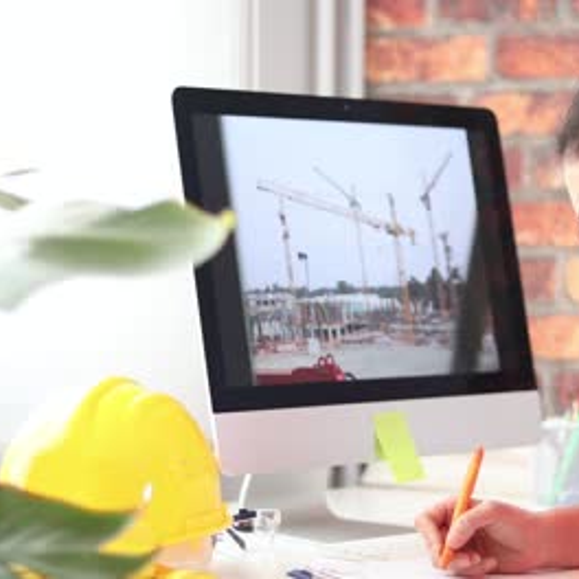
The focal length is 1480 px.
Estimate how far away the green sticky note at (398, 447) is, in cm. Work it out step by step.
Opposite edges: (383, 412), (408, 482)
Physical span ≈ 7.9 cm
Span in pixels = √((408 − 383)² + (482 − 412)²) = 74 px
Depth = focal length × physical span ÷ span in pixels = 1480 × 7.9 ÷ 74 = 158.0 cm
